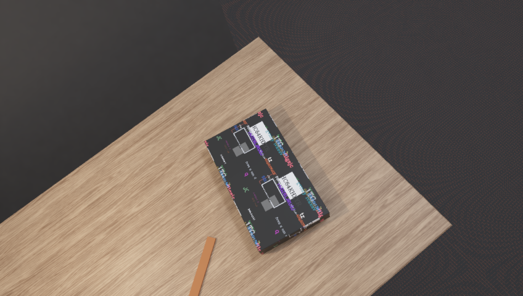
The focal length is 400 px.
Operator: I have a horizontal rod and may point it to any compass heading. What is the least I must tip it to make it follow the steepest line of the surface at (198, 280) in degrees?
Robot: 1
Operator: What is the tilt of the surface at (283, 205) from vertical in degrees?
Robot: 90
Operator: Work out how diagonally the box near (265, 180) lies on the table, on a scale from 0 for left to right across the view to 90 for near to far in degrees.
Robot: 63
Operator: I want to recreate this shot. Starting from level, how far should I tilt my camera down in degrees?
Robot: 64
